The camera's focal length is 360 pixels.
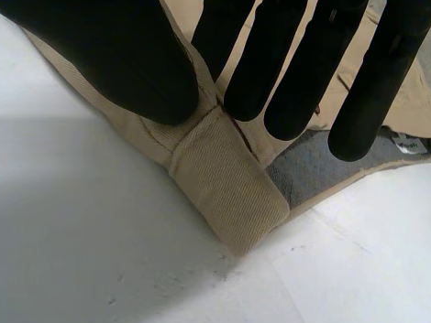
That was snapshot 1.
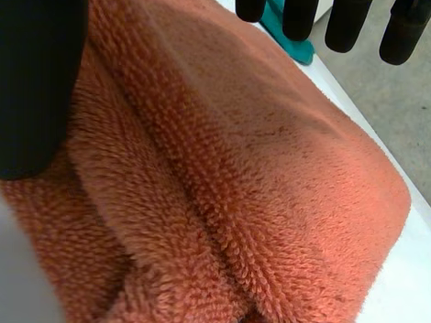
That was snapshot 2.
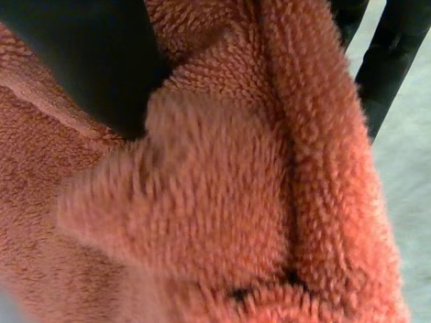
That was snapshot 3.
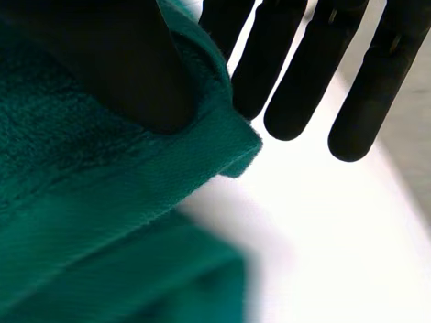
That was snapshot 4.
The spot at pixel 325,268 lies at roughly 0.254 metres from the camera.
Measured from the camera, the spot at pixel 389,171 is 0.544 metres away.
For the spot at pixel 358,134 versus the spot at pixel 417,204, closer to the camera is the spot at pixel 358,134.
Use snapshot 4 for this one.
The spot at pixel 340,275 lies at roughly 0.263 metres from the camera.
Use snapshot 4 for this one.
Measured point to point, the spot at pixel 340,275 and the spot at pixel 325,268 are 0.019 metres apart.
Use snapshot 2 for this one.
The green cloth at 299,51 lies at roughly 0.534 metres from the camera.
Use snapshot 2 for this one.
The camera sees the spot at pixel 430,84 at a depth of 0.659 metres.
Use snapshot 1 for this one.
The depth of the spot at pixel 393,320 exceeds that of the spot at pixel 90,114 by 0.033 metres.
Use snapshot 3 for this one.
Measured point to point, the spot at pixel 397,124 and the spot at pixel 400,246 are 0.192 metres apart.
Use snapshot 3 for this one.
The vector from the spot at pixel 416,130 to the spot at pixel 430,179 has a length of 0.082 metres.
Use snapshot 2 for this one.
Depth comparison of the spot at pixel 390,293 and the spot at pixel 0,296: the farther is the spot at pixel 390,293.
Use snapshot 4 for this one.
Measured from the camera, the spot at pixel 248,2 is 0.135 metres away.
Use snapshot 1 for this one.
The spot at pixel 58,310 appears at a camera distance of 0.094 metres.
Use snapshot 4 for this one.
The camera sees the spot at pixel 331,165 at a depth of 0.380 metres.
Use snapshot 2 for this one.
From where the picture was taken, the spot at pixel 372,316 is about 0.200 metres away.
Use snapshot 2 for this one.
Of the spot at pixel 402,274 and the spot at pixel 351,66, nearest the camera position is the spot at pixel 402,274.
